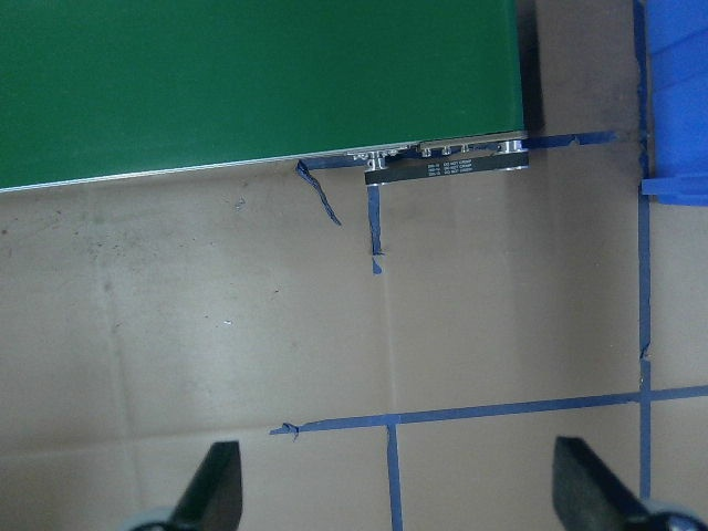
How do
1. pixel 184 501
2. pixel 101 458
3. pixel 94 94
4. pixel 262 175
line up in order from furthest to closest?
pixel 101 458
pixel 262 175
pixel 94 94
pixel 184 501

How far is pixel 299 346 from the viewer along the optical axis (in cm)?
46.8

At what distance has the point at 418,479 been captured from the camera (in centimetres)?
48.6

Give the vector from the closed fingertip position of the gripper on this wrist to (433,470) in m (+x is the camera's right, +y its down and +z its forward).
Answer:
(0.061, 0.136, 0.325)

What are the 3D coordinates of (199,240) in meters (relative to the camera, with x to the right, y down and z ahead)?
(-0.138, -0.022, 0.455)

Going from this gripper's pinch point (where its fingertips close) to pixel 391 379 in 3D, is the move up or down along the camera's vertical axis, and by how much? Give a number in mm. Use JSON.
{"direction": "down", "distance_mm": 48}

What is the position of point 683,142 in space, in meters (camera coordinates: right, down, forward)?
(0.255, -0.096, 0.399)

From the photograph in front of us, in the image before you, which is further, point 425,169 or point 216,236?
point 216,236

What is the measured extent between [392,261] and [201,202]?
0.175m

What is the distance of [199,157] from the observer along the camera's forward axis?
376 mm

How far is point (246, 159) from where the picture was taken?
0.377 m

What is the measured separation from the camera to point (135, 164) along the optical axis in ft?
1.236

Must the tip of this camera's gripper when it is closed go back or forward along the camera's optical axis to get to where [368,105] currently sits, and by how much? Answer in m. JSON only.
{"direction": "forward", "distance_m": 0.213}

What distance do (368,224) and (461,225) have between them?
0.082m

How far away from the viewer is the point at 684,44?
38.5cm

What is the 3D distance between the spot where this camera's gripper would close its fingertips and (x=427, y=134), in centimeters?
26.6

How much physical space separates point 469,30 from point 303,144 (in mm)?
144

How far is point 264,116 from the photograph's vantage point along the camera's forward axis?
0.373m

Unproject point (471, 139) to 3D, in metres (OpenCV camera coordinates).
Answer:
(0.083, -0.091, 0.372)

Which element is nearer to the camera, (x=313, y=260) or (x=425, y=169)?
(x=425, y=169)

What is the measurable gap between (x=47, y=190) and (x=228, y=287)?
0.177m

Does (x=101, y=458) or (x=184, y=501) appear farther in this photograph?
(x=101, y=458)

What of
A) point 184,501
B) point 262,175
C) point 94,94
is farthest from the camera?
point 262,175

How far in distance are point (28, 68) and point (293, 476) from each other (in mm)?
402

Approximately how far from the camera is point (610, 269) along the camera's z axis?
0.460m

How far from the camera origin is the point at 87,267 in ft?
1.500

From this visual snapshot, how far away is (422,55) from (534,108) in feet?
0.422
